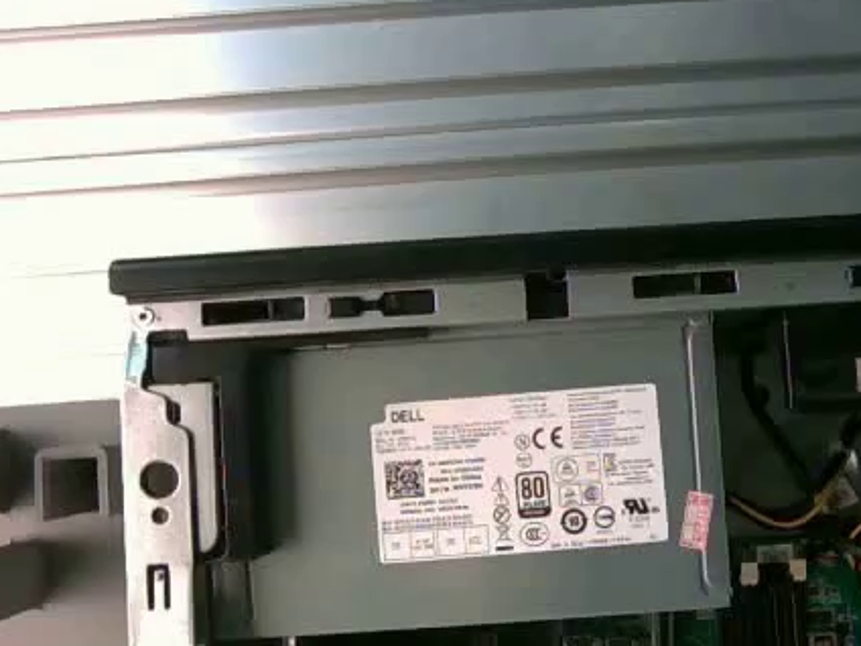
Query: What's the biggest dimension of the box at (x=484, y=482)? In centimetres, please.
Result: Maybe 12.1 centimetres.
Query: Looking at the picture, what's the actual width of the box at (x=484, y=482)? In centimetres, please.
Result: That'd be about 7.7 centimetres.
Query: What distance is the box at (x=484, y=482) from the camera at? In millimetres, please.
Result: Roughly 215 millimetres from the viewpoint.
